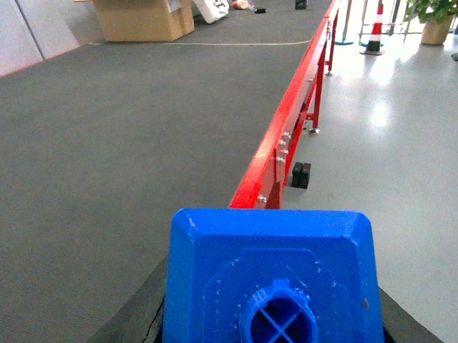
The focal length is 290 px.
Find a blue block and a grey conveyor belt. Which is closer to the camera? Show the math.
Blue block: at (256, 276), depth ≈ 6.3 cm
Grey conveyor belt: at (123, 135), depth ≈ 71.2 cm
Depths: 6.3 < 71.2
Closer to the camera: blue block
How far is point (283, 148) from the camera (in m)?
0.68
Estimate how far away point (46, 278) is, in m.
0.39
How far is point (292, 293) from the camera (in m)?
0.06
